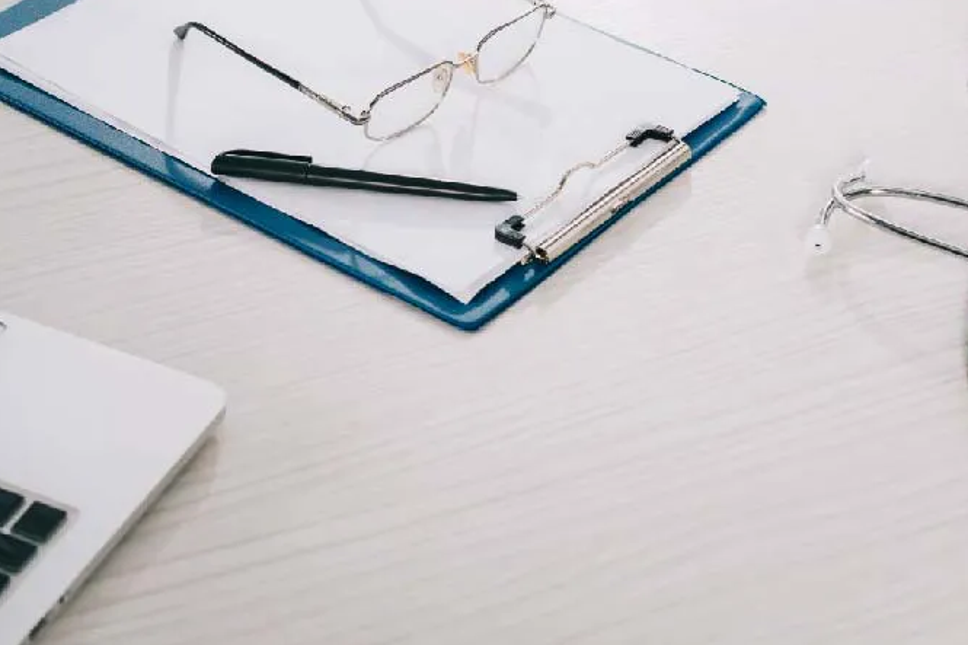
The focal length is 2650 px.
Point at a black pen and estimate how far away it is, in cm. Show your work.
Position in the image: (344, 178)
Edge pixels: (216, 162), (517, 198)
Apparent span = sqrt((517 - 216)^2 + (198 - 162)^2) = 303 px
Real span: about 14.2 cm
Distance from the camera = focal length * real span / apparent span = 2650 * 14.2 / 303 = 124.2 cm
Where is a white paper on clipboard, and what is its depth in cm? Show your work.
Position in the image: (348, 61)
Edge pixels: (0, 42), (722, 108)
Apparent span = sqrt((722 - 0)^2 + (108 - 42)^2) = 725 px
Real span: about 35.8 cm
Distance from the camera = focal length * real span / apparent span = 2650 * 35.8 / 725 = 130.9 cm
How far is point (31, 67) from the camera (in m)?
1.308
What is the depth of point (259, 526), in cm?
108.3
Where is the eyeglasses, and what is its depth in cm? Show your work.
Position in the image: (434, 77)
Edge pixels: (178, 38), (542, 34)
Apparent span = sqrt((542 - 178)^2 + (38 - 34)^2) = 364 px
Real span: about 17.8 cm
Distance from the camera = focal length * real span / apparent span = 2650 * 17.8 / 364 = 129.6 cm
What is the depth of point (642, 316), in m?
1.179
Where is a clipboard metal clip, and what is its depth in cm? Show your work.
Position in the image: (601, 201)
Edge pixels: (505, 245), (684, 140)
Apparent span = sqrt((684 - 505)^2 + (245 - 140)^2) = 208 px
Real span: about 9.5 cm
Distance from the camera = focal length * real span / apparent span = 2650 * 9.5 / 208 = 121.0 cm
